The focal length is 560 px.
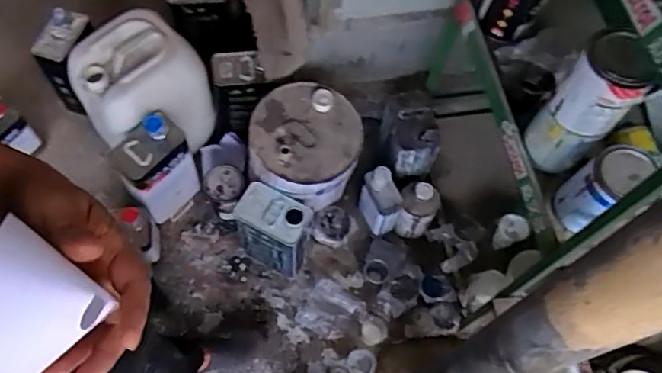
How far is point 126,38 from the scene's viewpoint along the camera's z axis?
134.2 cm

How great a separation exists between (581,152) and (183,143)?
835mm

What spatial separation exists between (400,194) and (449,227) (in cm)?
15.8

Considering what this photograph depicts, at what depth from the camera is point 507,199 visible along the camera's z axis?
1.525 metres

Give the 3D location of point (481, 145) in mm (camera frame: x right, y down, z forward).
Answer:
(385, -104, 1518)

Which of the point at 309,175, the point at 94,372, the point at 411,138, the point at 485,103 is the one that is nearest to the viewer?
the point at 94,372

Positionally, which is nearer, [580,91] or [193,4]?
[580,91]

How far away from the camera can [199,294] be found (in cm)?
143.5

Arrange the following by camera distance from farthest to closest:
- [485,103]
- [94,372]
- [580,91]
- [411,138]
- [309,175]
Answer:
[485,103]
[411,138]
[309,175]
[580,91]
[94,372]

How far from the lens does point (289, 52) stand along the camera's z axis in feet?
4.309

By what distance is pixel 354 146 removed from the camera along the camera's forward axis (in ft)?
4.322

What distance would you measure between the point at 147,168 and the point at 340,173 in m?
0.444

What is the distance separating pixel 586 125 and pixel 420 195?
52.6 cm

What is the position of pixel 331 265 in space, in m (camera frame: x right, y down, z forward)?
(-0.003, 0.217, 1.535)

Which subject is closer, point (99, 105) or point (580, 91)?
point (580, 91)

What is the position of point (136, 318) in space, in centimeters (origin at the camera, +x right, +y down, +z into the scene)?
(-12.7, 8.6, 34.9)

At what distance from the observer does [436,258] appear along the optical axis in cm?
151.4

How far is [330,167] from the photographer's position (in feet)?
4.191

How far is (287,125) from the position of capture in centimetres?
130.3

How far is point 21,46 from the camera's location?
72.16 inches

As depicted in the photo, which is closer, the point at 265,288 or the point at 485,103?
the point at 265,288

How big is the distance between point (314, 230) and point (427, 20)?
582 mm

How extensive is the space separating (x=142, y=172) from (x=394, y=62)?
0.725 meters
